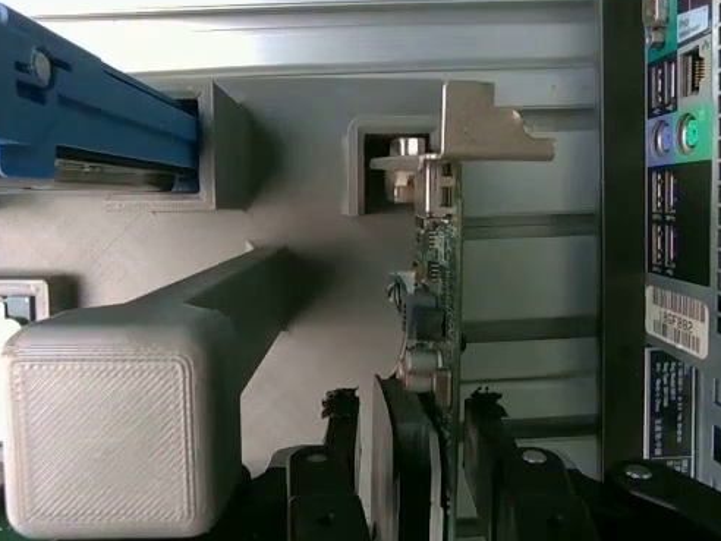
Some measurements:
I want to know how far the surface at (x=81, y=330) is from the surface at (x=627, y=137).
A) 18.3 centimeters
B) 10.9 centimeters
A)
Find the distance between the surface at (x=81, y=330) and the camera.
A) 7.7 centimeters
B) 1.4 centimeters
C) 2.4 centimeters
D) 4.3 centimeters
A)
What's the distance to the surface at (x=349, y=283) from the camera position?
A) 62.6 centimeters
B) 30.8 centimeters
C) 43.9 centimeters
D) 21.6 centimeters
D)
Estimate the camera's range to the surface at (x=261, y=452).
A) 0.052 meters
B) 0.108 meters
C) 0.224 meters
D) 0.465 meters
C)
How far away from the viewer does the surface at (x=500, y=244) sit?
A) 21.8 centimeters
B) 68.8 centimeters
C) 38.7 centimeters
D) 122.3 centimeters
A)
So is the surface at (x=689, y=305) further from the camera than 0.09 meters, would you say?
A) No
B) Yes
B)
